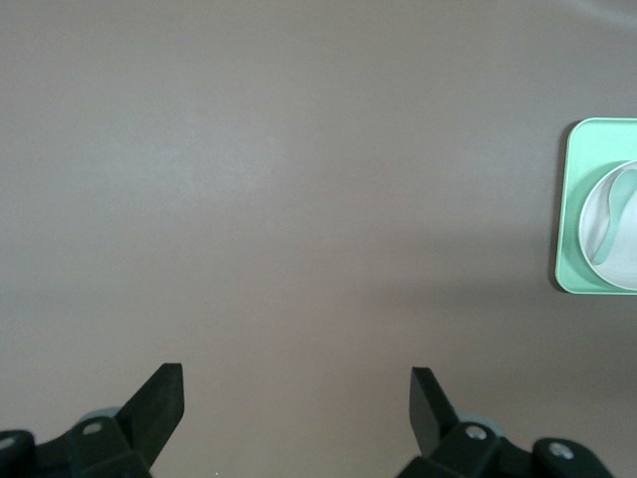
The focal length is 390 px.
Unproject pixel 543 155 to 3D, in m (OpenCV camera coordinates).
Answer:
(0.339, -0.133, 0.583)

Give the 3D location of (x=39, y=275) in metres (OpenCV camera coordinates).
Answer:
(-0.449, 0.051, 0.609)

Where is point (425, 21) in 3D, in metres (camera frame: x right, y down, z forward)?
(0.153, -0.326, 0.562)

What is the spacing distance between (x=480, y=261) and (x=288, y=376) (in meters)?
0.36

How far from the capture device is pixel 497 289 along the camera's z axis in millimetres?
607

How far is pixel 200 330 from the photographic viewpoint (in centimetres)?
61.7

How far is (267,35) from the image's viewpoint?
56.6 centimetres

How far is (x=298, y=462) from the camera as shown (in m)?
0.64

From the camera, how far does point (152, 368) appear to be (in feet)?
2.05

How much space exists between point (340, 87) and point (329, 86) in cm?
1.6

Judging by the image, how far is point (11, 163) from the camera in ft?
1.93

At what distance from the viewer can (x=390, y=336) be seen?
0.62 meters

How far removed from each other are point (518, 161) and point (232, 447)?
0.65m

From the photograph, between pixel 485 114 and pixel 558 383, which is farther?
pixel 558 383

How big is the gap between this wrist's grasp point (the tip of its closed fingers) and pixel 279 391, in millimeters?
501

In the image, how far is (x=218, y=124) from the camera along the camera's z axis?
0.58 m

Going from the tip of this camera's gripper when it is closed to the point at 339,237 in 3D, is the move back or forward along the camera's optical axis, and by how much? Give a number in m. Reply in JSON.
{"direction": "forward", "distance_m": 0.434}

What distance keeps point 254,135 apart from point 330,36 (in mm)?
184

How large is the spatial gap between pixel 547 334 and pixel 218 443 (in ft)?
1.86

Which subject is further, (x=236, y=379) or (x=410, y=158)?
(x=236, y=379)

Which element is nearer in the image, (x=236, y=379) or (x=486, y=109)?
(x=486, y=109)

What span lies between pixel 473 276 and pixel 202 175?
449mm

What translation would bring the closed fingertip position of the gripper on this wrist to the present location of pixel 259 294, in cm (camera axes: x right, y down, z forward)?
(-8.8, 1.8, 44.6)

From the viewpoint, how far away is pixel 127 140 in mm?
584

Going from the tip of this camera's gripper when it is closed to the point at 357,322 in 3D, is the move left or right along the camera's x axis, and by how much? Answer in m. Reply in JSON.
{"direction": "right", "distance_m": 0.068}
